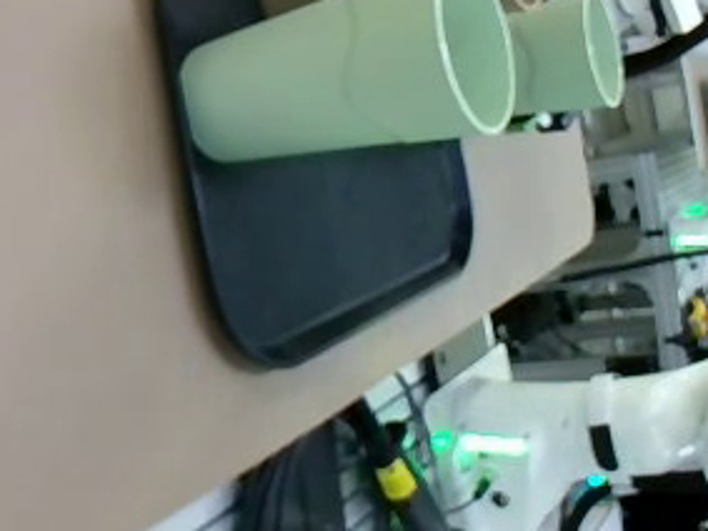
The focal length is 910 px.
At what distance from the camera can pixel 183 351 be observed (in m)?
0.458

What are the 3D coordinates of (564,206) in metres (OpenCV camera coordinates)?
(0.235, -0.065, 1.001)

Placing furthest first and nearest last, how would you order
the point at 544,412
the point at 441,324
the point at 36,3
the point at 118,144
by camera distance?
the point at 544,412 → the point at 441,324 → the point at 118,144 → the point at 36,3

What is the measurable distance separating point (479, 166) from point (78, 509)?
0.519 m

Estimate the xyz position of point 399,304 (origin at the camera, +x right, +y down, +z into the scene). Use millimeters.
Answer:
(31, 27, 628)

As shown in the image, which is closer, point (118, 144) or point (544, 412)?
point (118, 144)

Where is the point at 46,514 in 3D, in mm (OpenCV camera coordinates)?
(-133, 108, 369)

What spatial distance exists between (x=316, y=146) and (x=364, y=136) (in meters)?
0.030

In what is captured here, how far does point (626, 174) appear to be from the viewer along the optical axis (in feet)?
7.959

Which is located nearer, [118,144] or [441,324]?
[118,144]

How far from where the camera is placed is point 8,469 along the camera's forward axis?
35.6 centimetres

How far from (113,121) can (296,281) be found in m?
0.163

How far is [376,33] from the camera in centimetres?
39.3

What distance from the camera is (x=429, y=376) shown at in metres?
1.001

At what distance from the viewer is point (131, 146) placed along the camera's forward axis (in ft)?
1.435

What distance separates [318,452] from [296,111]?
413 mm

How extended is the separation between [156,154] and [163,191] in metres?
0.019

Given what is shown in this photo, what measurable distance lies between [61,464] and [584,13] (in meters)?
0.435

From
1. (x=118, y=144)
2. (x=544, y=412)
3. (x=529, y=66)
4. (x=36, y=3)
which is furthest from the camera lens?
(x=544, y=412)

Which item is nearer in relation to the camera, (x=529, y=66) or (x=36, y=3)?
(x=36, y=3)

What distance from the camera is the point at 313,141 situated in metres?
0.446

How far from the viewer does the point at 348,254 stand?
0.601 m

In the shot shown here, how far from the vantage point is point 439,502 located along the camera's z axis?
3.109ft
